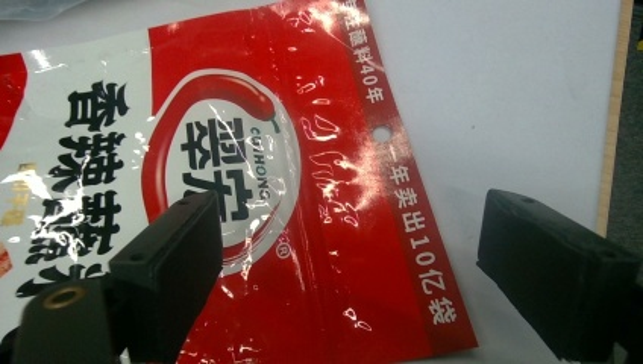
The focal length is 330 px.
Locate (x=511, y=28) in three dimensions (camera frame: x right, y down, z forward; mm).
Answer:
(90, -73, 155)

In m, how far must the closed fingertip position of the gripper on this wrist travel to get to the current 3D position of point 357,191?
0.018

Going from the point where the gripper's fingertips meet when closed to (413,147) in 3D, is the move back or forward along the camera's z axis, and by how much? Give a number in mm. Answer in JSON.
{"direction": "forward", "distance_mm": 23}

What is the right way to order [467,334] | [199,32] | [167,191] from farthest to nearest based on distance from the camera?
[199,32], [167,191], [467,334]

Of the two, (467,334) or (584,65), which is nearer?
(467,334)

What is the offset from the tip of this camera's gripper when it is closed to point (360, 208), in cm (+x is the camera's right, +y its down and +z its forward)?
(0.6, 0.4, 1.4)

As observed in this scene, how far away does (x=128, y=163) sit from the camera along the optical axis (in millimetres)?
140

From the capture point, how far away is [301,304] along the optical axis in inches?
4.55

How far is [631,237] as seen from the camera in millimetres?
117

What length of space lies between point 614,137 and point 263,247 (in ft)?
0.482

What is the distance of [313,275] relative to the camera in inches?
4.69

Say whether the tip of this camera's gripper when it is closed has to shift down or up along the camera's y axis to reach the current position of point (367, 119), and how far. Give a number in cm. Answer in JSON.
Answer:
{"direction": "up", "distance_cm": 3.3}

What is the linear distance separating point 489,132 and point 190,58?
14.0 cm

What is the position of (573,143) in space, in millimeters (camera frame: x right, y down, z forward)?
(102, -16, 131)

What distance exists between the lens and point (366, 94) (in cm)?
14.6

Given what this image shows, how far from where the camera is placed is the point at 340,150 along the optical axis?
136 millimetres

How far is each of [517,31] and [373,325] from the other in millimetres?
147

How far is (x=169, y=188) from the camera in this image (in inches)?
5.31

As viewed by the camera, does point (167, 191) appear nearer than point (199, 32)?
Yes

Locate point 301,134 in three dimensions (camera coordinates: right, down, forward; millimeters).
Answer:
(-8, -20, 140)

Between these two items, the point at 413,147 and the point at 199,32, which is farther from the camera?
the point at 199,32

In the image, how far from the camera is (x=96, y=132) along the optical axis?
147 millimetres

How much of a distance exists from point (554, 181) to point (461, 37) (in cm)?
7.8

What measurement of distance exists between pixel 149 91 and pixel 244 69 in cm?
4.6

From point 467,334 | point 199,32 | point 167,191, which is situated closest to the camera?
point 467,334

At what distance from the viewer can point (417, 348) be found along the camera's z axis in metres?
0.108

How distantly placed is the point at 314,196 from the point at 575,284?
85mm
